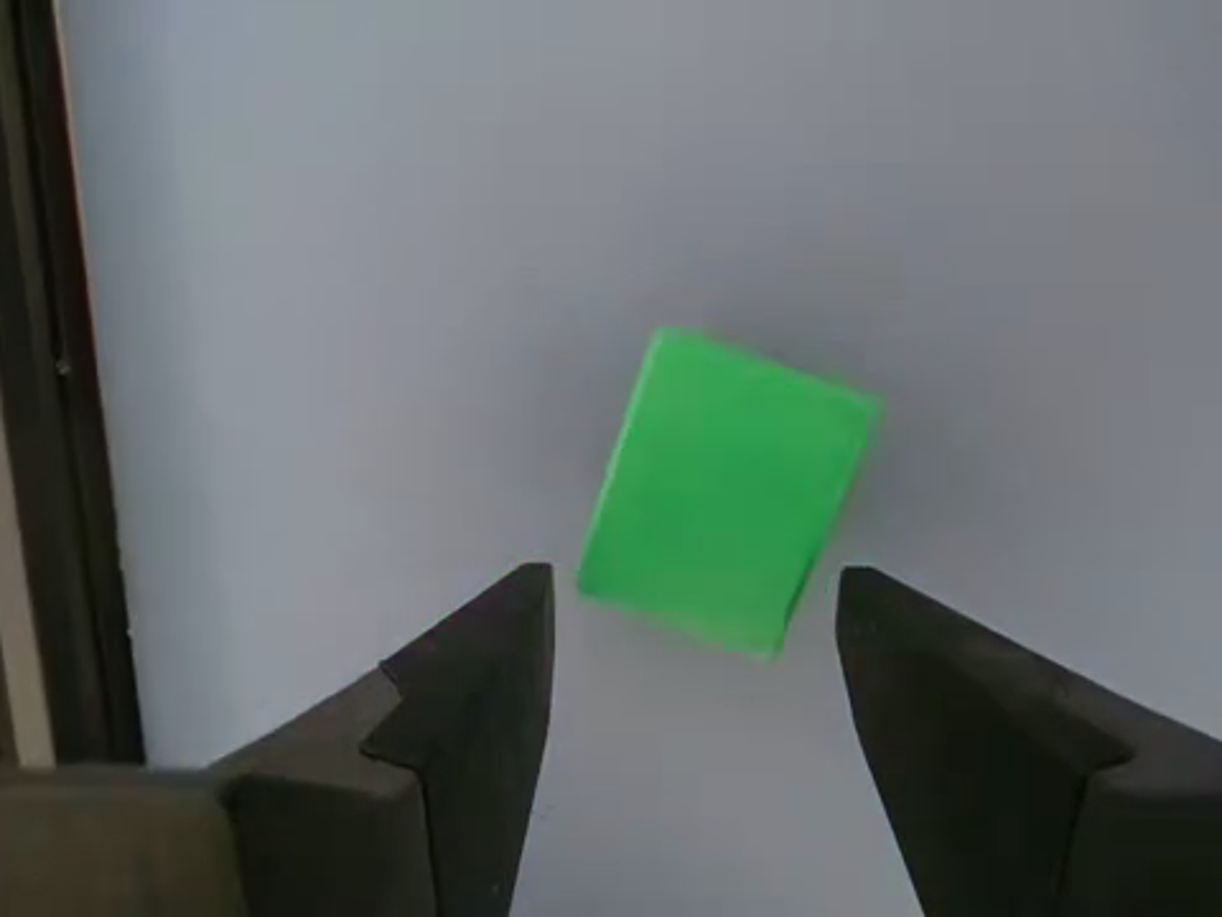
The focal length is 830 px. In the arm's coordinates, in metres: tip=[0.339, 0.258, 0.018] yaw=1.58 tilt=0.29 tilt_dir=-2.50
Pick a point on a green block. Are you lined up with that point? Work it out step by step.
Green block: pixel (724, 492)
Spot straight below the gripper: (703, 610)
Offset right in the image ≈ 0.003 m
Offset up in the image ≈ 0.017 m
Image right, in the arm's axes = (cos(yaw), sin(yaw)) = (cos(1.58), sin(1.58)) = (-0.009, 1.000)
Image up, in the arm's axes = (-sin(yaw), cos(yaw)) = (-1.000, -0.009)
Move = offset right × image right + offset up × image up = 0.003 × (-0.009, 1.000) + 0.017 × (-1.000, -0.009) = (-0.017, 0.003) m
New position = tip + move = (0.339, 0.258) + (-0.017, 0.003) = (0.322, 0.261) m
Length of the move = √((-0.017)² + 0.003²) = 0.017 m
Lined up (within 0.02 m)? 0.017 < 0.02, so yes
